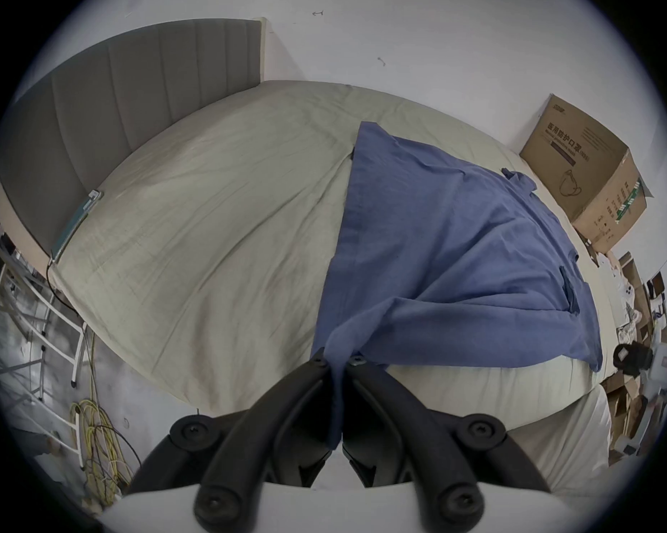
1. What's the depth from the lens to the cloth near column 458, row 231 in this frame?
The cloth near column 458, row 231 has a depth from the camera of 0.23 meters.
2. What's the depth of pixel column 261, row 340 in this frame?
Pixel column 261, row 340 has a depth from the camera of 0.14 meters.
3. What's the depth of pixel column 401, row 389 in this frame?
Pixel column 401, row 389 has a depth from the camera of 0.07 meters.
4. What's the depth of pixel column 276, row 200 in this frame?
Pixel column 276, row 200 has a depth from the camera of 0.22 meters.
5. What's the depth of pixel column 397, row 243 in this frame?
Pixel column 397, row 243 has a depth from the camera of 0.20 meters.
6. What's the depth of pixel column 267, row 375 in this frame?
Pixel column 267, row 375 has a depth from the camera of 0.13 meters.
